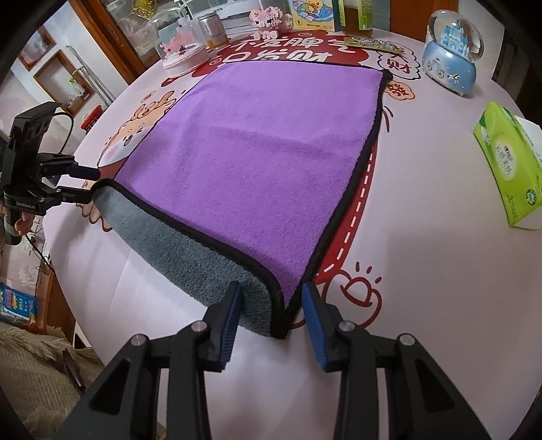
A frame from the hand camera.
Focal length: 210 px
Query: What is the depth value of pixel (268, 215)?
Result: Somewhere near 15.7 cm.
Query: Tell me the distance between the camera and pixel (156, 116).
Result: That's 26.5 cm.
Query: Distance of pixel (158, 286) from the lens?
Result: The camera is 15.9 cm from pixel (158, 286).
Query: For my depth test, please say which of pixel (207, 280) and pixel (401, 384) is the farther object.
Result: Probably pixel (207, 280).
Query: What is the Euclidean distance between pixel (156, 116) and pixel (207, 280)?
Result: roughly 30.0 cm
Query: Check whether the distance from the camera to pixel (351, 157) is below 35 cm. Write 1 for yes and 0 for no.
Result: 1
